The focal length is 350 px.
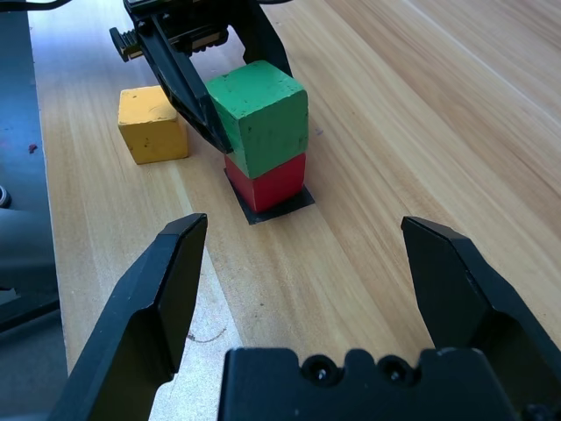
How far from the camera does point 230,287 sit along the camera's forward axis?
21.3 cm

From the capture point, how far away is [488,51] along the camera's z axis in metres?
0.34

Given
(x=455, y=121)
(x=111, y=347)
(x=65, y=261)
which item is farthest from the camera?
(x=455, y=121)

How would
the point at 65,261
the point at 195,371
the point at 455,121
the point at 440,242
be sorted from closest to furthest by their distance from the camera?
the point at 440,242
the point at 195,371
the point at 65,261
the point at 455,121

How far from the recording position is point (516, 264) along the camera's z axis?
216mm

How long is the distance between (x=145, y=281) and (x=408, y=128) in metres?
0.26

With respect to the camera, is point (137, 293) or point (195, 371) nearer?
point (137, 293)

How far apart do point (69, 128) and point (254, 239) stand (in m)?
0.19

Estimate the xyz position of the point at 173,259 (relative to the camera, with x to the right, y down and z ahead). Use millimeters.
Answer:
(-27, 13, 93)

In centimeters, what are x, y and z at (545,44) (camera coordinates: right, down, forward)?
(27.1, -16.6, 34.8)

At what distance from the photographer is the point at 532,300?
20.3 centimetres

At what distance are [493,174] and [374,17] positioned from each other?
0.23 meters

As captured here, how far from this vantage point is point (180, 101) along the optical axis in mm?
184

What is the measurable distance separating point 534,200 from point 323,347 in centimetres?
18.5

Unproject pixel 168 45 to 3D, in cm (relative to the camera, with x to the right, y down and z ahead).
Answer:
(-5.7, -8.7, 18.3)

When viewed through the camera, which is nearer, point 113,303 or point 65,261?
point 113,303

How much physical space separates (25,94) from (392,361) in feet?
5.64

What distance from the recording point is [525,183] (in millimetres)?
252

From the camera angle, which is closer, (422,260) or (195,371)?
(422,260)

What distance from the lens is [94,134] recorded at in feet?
0.93

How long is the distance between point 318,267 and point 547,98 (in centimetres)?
26.4

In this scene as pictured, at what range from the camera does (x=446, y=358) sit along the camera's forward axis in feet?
0.20

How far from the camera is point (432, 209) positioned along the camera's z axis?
241 millimetres
